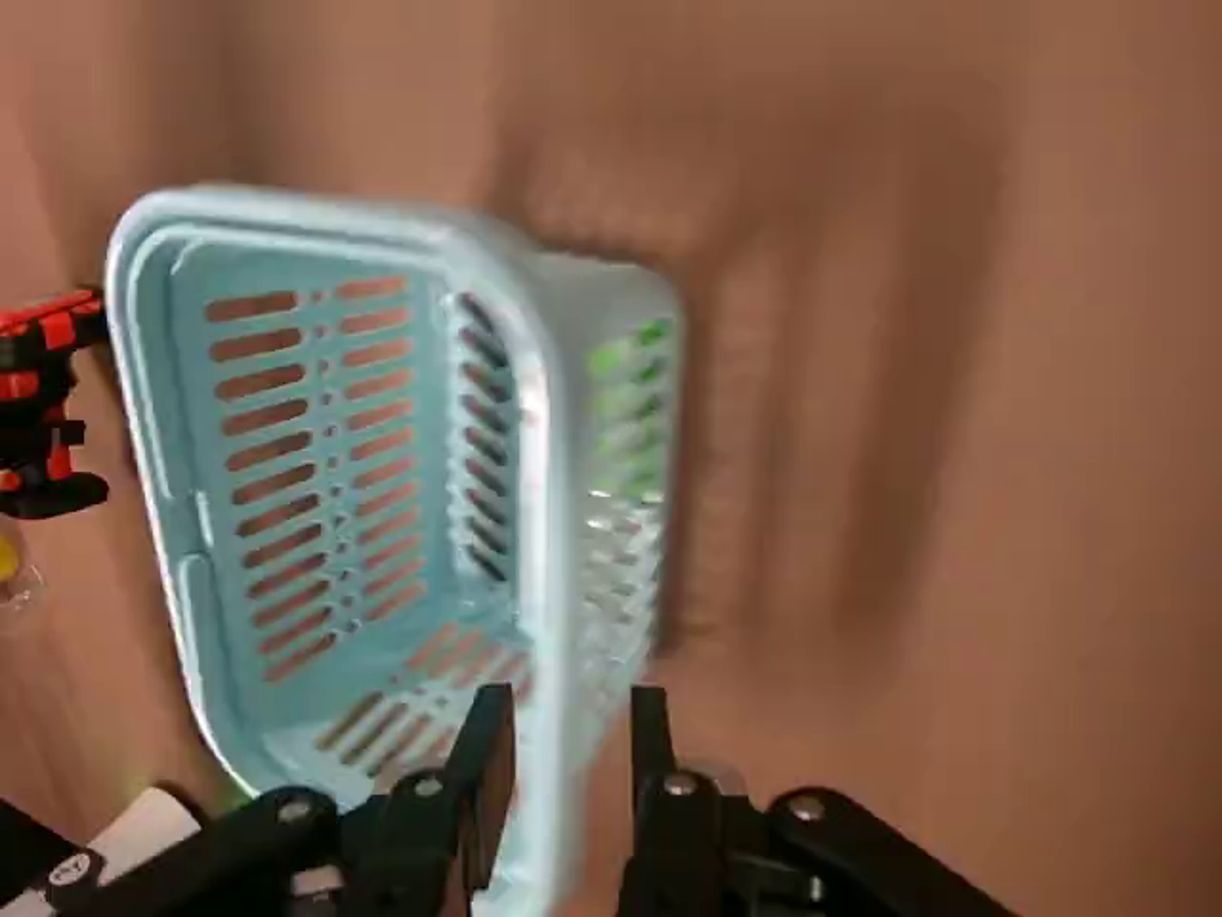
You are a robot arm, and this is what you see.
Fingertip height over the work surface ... 0.258m
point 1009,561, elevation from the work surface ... 0.000m
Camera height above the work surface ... 0.366m
